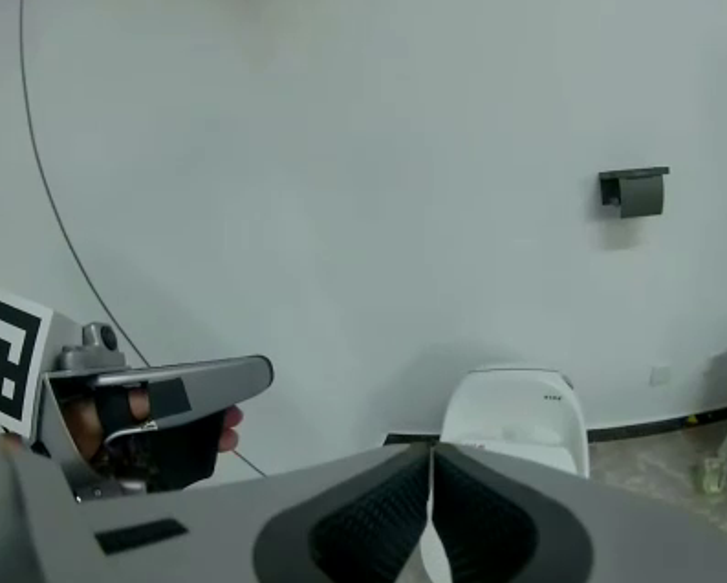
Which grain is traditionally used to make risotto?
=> Rice
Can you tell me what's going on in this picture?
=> A gripper's jaws fill the bottom of the view in a pale-walled room, with a hand in another gripper-like device on the left, a white seat-like object near the wall and a small dark fixture mounted higher up.
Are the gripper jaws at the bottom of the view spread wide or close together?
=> The jaws are close together, nearly touching at their tips.
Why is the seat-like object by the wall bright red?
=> It isn't red; it's white.
Let me check the distance from the surface at x=418, y=151 to the surface at x=561, y=213. (Unit: mm) Roughly is fine. Digits only.
=> 485
Is distance camera to the point seen at x=513, y=418 smaller than 1000 mm?
=> Yep
How much is the distance from the point seen at x=513, y=418 to the surface at x=563, y=440 (mm)? Roughly is fine. Digits only.
=> 149
